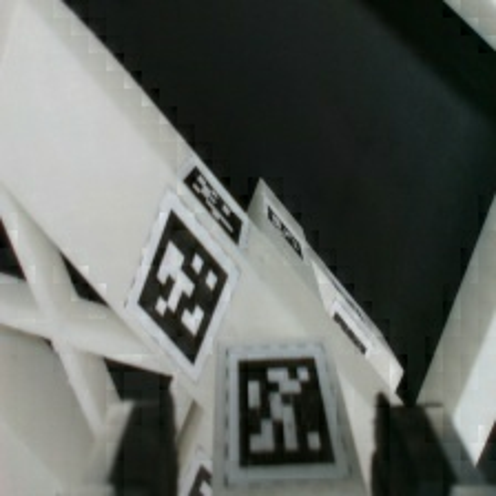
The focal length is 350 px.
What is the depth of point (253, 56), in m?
0.19
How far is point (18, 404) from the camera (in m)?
0.12
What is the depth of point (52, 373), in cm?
13.6
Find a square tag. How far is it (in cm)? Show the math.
Position in the image: (182, 291)
Opposite edges: (139, 269), (226, 302)
Span in the image = sqrt((226 - 139)^2 + (302 - 269)^2) = 93 px
Physical span ≈ 2.6 cm
Distance from the camera = focal length * physical span / span in the image = 350 * 2.6 / 93 = 9.8 cm
